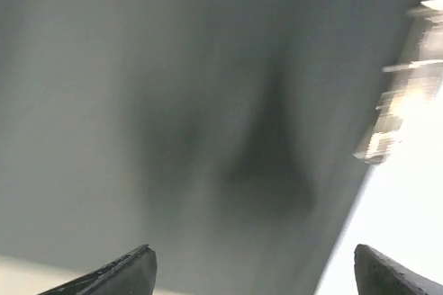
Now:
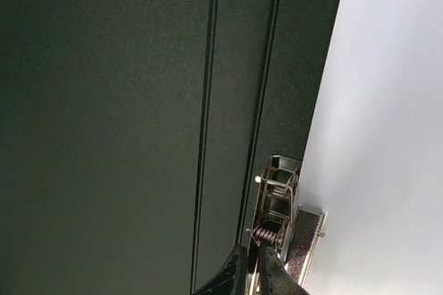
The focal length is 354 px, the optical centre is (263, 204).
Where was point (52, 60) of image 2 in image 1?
out of view
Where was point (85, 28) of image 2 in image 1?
out of view
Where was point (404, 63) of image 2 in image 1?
out of view
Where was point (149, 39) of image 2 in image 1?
out of view
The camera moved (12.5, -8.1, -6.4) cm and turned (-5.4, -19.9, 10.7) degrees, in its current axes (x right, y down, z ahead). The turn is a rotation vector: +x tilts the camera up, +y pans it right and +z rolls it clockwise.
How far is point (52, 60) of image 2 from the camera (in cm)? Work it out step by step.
Same point in image 1: out of view, so can't triangulate
Depth ≈ 16.9 cm
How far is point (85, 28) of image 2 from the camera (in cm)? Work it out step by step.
Same point in image 1: out of view, so can't triangulate
Depth ≈ 16.0 cm
